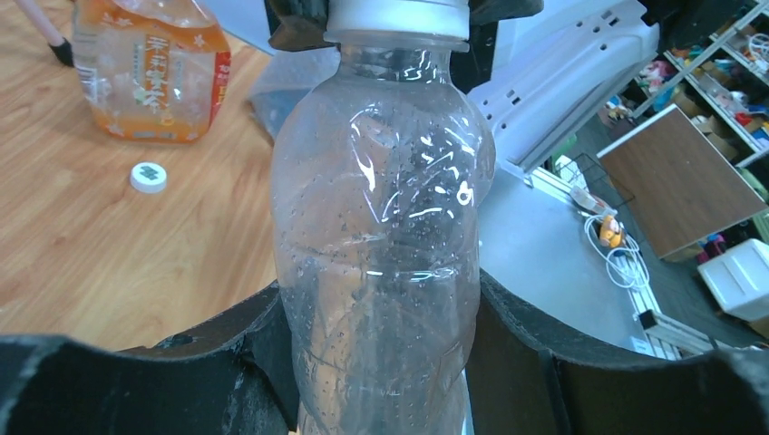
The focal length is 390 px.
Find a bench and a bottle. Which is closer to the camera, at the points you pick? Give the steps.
Bench: pixel (82, 263), depth ≈ 31.0 cm
Bottle: pixel (381, 182), depth ≈ 7.9 cm
Comparison: 7.9 < 31.0
Answer: bottle
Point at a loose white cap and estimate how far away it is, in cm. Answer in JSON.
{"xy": [149, 177], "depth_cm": 37.4}
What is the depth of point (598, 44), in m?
0.361
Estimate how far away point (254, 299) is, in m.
0.102
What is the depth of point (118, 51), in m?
0.330
